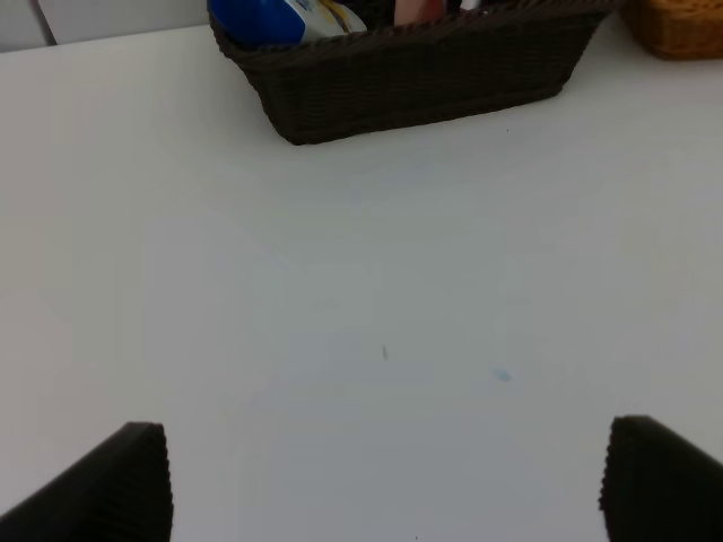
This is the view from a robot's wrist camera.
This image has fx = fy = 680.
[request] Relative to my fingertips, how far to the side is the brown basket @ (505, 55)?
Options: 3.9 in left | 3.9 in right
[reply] 3.9 in right
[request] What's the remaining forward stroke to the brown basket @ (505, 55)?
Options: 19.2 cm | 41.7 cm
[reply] 41.7 cm
